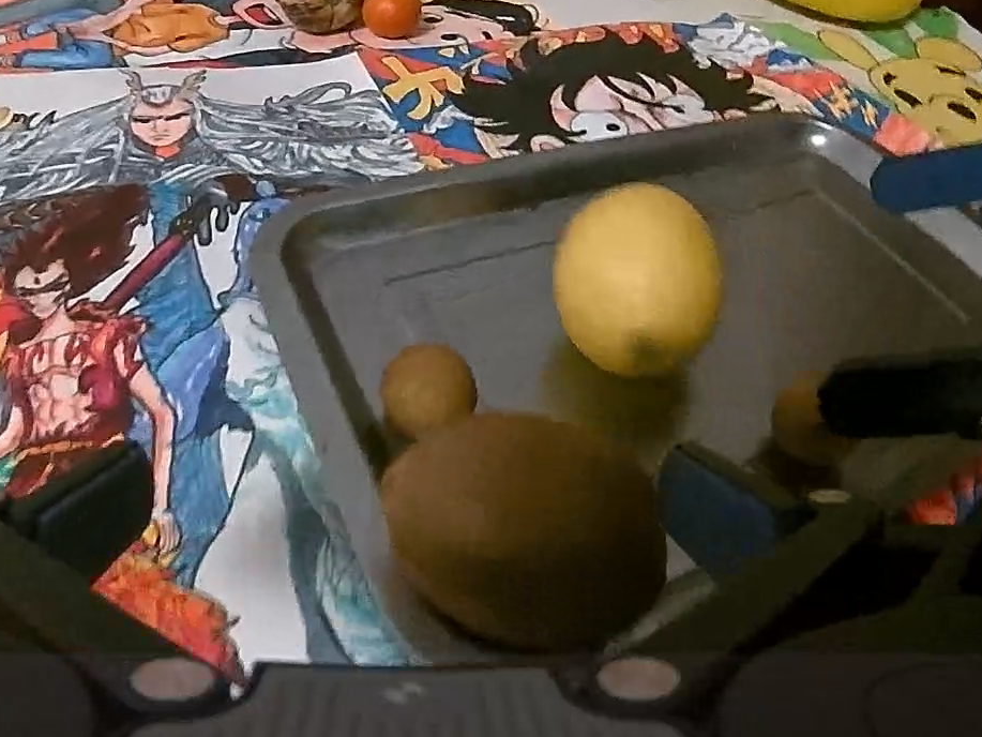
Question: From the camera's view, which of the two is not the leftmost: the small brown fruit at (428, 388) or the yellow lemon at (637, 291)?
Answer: The yellow lemon.

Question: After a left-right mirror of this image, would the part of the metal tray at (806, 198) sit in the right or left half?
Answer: Left.

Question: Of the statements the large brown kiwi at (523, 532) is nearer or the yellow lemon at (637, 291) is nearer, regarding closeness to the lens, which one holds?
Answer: The large brown kiwi is nearer.

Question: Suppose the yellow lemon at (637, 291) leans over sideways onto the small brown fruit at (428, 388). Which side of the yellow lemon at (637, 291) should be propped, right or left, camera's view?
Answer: Left.

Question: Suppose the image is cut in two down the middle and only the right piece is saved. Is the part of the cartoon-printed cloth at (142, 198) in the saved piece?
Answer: No.

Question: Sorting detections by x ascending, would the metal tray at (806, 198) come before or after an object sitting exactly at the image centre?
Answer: After.

